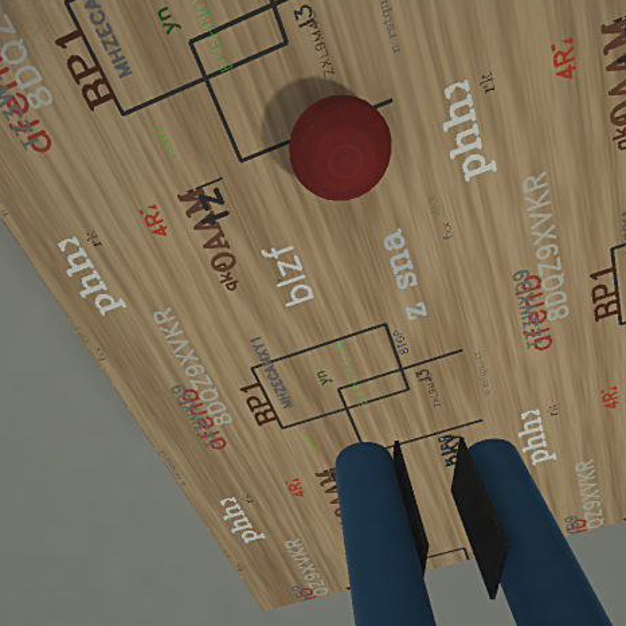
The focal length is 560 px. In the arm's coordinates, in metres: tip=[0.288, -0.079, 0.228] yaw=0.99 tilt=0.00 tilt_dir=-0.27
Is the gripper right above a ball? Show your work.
Ball: at (340, 148)
Where the gripper would land: (324, 159)
Offset right in the picture: about 0.010 m
Offset up in the picture: about 0.007 m
Picture right, in the arm's axes = (cos(yaw), sin(yaw)) = (cos(0.99), sin(0.99)) = (0.549, 0.836)
Picture up, in the arm's axes = (-sin(yaw), cos(yaw)) = (-0.836, 0.549)
Move = offset right * picture right + offset up * picture up = 0.010 * (0.549, 0.836) + 0.007 * (-0.836, 0.549) = (0.000, 0.012) m
Target = tip + move = (0.288, -0.079) + (0.000, 0.012) = (0.288, -0.067) m
Length of the move = sqrt(0.000^2 + 0.012^2) = 0.012 m
Lined up (within 0.02 m)? 0.012 < 0.02, so yes
